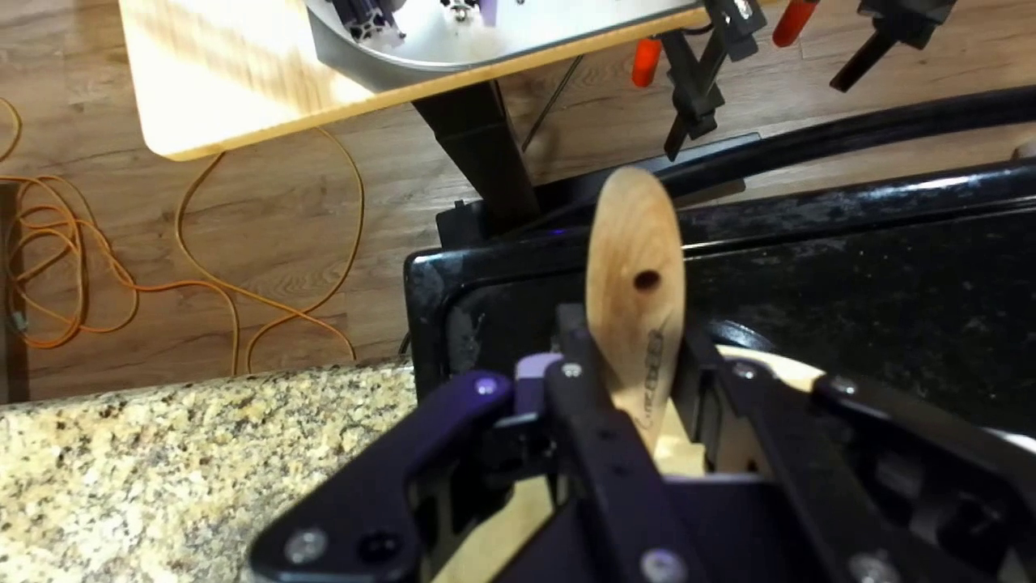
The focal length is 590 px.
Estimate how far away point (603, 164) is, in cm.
125.5
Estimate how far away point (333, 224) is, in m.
1.319
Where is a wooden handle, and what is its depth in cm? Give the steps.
Location: (634, 264)
Edge pixels: (586, 306), (684, 311)
Span in pixels = sqrt((684 - 586)^2 + (311 - 306)^2) = 98 px
Physical span: about 2.4 cm
Distance from the camera = focal length * physical span / span in pixels = 590 * 2.4 / 98 = 14.4 cm
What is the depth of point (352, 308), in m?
1.300
